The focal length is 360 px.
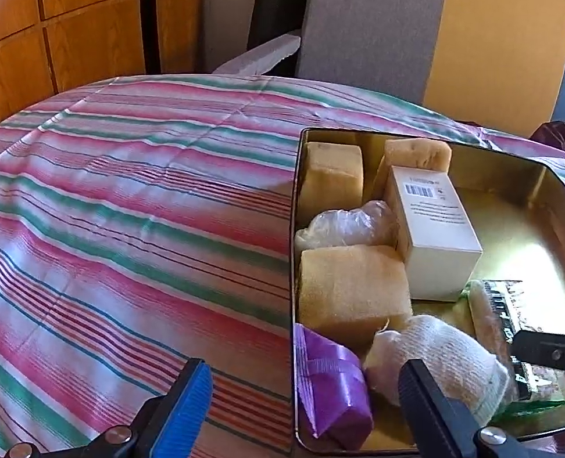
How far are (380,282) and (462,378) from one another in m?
0.075

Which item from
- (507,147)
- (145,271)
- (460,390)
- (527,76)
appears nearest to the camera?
(460,390)

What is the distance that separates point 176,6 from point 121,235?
1127 mm

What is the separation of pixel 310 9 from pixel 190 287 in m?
0.954

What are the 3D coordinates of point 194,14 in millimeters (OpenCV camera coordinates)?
(-344, -831, 1170)

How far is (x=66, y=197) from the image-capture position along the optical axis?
13.31 inches

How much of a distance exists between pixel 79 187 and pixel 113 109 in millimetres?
224

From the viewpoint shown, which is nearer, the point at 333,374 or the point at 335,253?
the point at 333,374

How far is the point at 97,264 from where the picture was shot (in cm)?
26.5

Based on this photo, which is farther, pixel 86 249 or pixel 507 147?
pixel 507 147

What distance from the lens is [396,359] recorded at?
0.162m

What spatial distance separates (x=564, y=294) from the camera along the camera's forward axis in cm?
24.1

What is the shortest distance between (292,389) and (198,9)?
56.78 inches

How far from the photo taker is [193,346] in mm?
213

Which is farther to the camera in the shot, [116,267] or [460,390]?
[116,267]

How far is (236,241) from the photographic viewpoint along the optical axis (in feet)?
0.940

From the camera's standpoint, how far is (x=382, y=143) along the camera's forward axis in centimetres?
32.3

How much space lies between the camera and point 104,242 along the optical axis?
0.284 m

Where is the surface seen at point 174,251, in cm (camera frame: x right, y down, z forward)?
(-8.7, 1.6, 27.8)

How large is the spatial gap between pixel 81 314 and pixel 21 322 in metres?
0.058

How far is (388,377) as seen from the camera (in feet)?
0.529

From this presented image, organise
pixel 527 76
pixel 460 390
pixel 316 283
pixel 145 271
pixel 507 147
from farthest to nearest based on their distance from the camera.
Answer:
1. pixel 527 76
2. pixel 507 147
3. pixel 145 271
4. pixel 316 283
5. pixel 460 390

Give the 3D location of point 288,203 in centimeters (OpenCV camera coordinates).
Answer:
(0.5, -2.3, 32.3)
